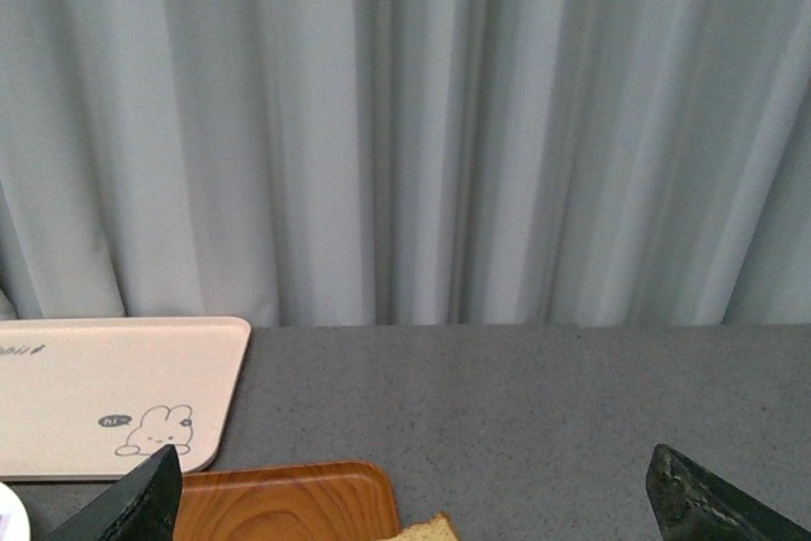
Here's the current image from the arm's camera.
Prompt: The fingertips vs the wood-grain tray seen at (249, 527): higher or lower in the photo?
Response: higher

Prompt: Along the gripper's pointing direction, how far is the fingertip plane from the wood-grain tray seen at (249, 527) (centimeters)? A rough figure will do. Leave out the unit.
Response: 23

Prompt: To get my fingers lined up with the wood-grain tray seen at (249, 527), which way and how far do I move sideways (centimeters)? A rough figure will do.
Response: 9 left

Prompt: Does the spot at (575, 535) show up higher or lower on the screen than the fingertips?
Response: lower

